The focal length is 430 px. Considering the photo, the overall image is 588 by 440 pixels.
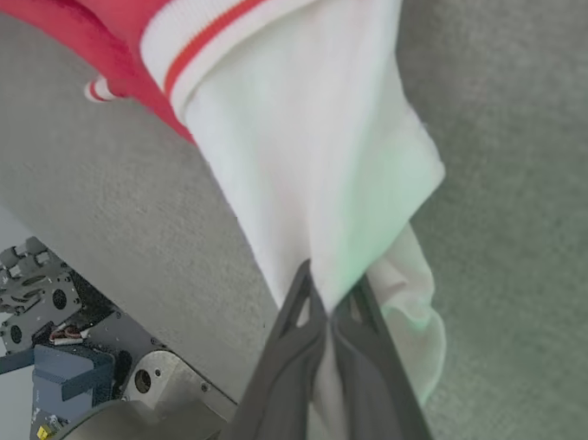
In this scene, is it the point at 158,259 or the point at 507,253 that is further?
the point at 158,259

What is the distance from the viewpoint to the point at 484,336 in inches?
5.31

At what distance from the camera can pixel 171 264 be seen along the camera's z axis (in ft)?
0.65

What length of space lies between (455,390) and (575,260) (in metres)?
0.06

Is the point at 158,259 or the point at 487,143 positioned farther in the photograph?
the point at 158,259

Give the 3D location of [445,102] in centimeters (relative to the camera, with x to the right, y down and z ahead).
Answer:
(4.6, -3.6, 12.7)

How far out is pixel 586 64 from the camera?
0.11 meters

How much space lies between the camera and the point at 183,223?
0.19m

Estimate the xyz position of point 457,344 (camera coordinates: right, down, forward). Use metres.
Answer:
(0.053, 0.040, 0.139)

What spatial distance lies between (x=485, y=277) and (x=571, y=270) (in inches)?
0.94

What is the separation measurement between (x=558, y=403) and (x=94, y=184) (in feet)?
0.68

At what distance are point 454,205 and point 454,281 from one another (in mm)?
25

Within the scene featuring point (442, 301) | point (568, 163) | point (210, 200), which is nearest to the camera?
point (568, 163)

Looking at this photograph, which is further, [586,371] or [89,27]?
[89,27]

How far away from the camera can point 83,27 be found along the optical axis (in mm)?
153

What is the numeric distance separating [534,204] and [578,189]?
0.01 metres

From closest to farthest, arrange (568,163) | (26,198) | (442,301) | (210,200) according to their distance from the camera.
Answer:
(568,163), (442,301), (210,200), (26,198)

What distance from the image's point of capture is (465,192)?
129 mm

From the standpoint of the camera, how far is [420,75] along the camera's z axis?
0.424ft

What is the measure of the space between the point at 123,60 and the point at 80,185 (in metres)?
0.09

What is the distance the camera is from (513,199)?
0.406ft

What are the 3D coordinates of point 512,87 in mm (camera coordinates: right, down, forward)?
(63, -38, 119)

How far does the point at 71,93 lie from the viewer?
0.661 feet
